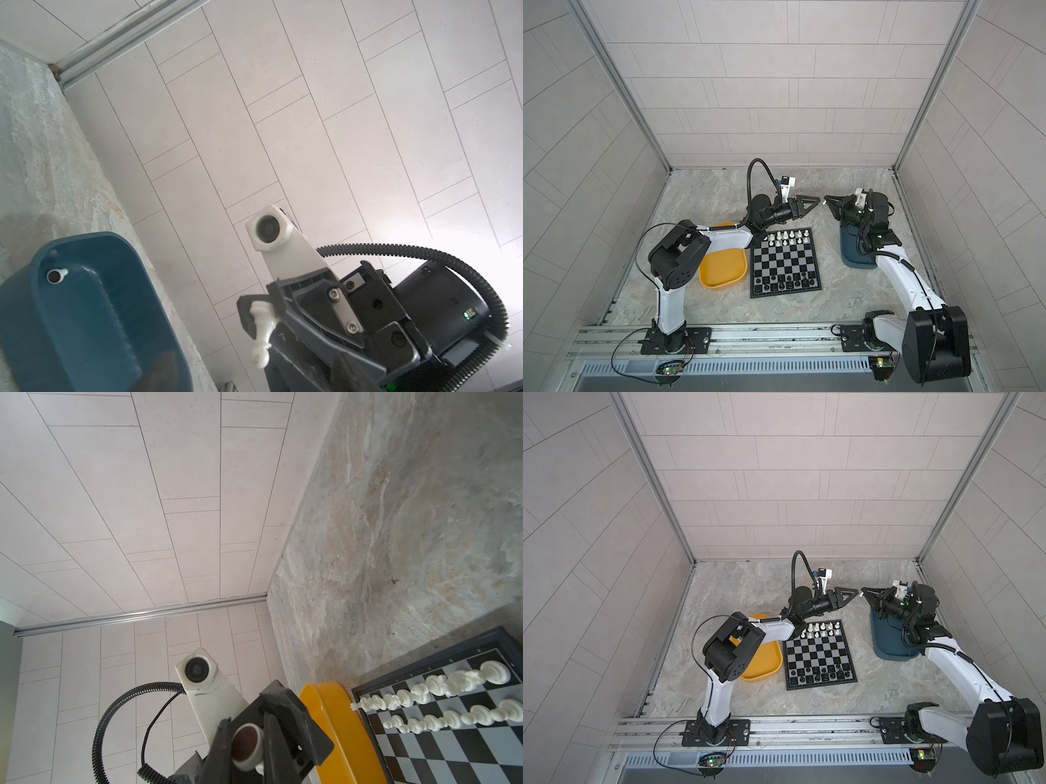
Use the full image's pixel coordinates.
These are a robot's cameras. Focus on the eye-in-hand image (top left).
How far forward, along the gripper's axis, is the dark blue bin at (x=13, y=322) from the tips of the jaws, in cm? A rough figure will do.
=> The dark blue bin at (x=13, y=322): 10 centimeters.
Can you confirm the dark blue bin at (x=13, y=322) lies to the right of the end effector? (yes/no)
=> No.
